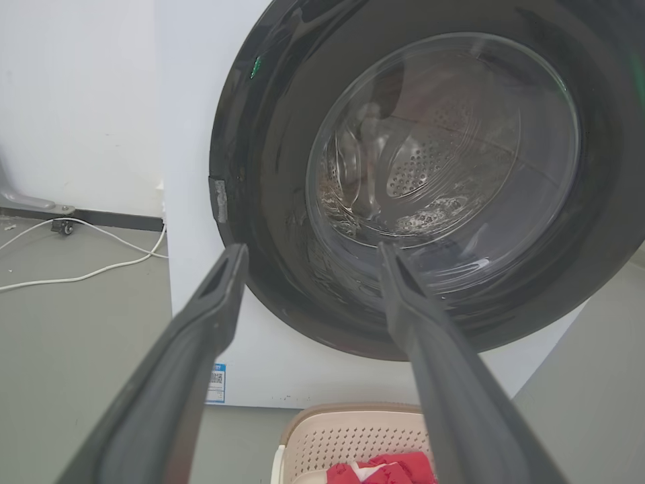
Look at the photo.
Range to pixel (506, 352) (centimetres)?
56.1 centimetres.
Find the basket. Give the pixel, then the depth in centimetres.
(355, 437), 54.0 centimetres
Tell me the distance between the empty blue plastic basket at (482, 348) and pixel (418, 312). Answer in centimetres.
No empty blue plastic basket in view.
